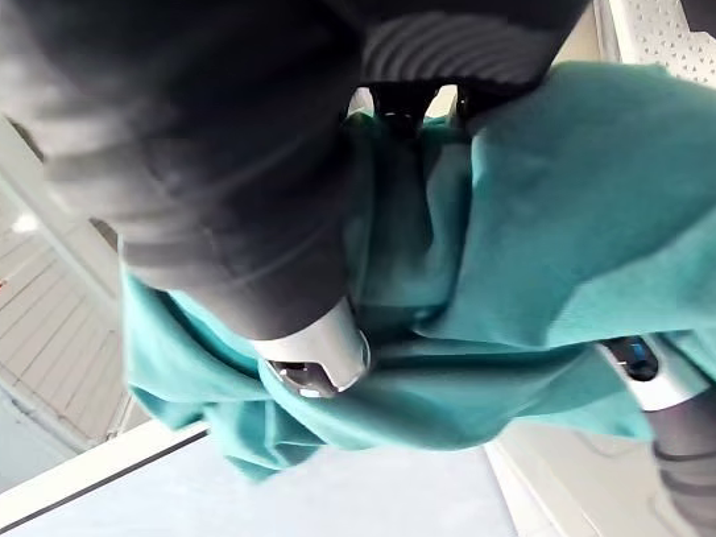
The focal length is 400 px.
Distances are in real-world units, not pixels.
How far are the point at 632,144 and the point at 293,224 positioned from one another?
0.211 feet

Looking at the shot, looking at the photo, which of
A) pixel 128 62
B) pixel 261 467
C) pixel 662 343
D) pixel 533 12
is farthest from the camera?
pixel 261 467

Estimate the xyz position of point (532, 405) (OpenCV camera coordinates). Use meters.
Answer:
(0.049, 0.039, 0.115)

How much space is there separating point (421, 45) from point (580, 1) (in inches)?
1.03

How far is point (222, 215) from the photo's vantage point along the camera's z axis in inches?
2.23

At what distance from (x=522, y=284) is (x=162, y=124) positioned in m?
0.070

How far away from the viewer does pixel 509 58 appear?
7.6cm

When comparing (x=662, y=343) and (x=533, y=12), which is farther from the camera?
(x=662, y=343)

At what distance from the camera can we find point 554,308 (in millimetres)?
83

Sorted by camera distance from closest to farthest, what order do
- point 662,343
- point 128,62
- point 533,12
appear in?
point 128,62 < point 533,12 < point 662,343

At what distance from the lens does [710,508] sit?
109mm

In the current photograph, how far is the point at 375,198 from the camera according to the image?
0.281 feet

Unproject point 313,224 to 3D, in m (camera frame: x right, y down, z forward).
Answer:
(-0.008, -0.007, 0.068)

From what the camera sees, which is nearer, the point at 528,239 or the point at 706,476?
the point at 528,239

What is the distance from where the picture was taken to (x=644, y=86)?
0.083 m

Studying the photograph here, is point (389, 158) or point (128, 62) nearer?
point (128, 62)

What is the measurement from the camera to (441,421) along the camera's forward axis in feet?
0.330

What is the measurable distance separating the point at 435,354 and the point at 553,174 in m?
0.045

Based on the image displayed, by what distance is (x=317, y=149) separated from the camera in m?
0.062

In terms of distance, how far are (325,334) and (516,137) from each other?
0.054m

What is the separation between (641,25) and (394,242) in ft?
1.507

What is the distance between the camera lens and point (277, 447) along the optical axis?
11.2 centimetres

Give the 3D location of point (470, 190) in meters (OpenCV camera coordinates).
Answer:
(0.022, -0.016, 0.085)
